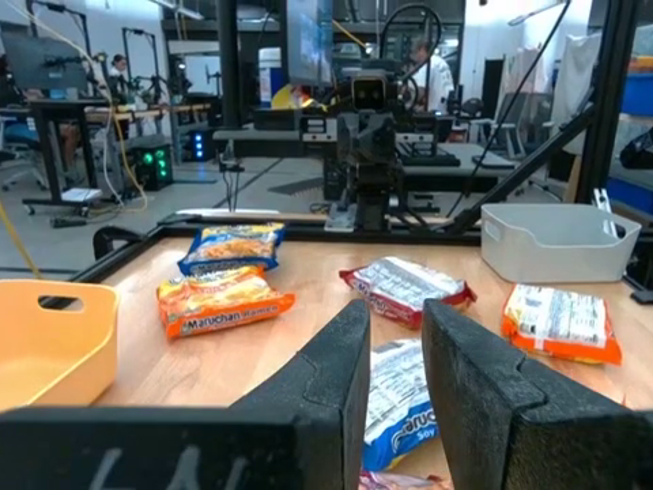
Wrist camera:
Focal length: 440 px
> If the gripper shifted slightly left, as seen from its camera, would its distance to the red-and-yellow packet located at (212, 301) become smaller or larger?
Smaller
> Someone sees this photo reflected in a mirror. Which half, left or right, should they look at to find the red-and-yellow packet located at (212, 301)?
Right
